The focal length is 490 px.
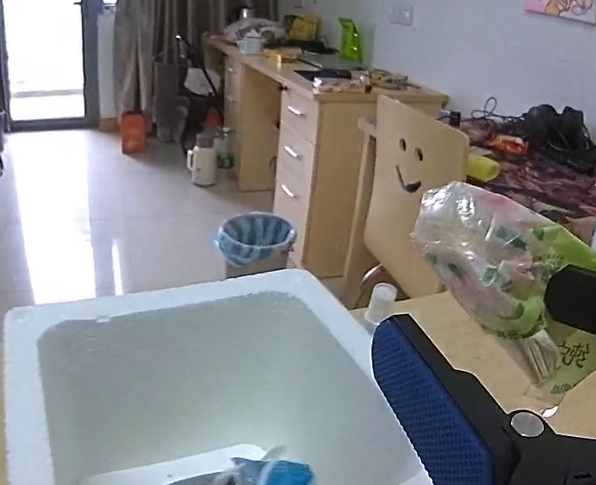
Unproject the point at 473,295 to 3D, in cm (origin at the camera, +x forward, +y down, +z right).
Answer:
(14.0, 1.7, 5.3)

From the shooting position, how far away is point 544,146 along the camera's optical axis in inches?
45.70

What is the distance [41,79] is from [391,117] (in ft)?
9.869

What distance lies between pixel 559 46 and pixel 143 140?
251.4cm

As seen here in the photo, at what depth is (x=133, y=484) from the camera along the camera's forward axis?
11.46 inches

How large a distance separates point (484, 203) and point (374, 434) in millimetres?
135

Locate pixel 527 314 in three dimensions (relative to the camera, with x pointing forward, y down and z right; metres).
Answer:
(0.143, 0.024, 0.073)

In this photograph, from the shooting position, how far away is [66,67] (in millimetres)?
3147

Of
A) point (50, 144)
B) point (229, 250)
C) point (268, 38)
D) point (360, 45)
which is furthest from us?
point (50, 144)

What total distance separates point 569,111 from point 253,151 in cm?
169.9

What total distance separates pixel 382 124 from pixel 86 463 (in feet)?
3.489

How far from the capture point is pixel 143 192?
249.7 cm

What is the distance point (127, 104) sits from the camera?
10.597ft

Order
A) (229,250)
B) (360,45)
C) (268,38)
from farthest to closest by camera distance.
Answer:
(268,38) → (360,45) → (229,250)

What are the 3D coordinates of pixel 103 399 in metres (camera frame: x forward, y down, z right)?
(0.257, 0.093, -0.106)

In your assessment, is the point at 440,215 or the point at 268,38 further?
the point at 268,38

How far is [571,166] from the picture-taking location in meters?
1.110

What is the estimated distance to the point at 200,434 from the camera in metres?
0.311

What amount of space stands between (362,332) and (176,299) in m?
0.100

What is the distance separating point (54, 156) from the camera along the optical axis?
2.792 metres

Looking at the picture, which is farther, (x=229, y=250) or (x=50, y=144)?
(x=50, y=144)

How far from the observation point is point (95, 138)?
319.1 centimetres

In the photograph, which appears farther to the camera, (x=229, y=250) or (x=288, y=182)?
(x=288, y=182)
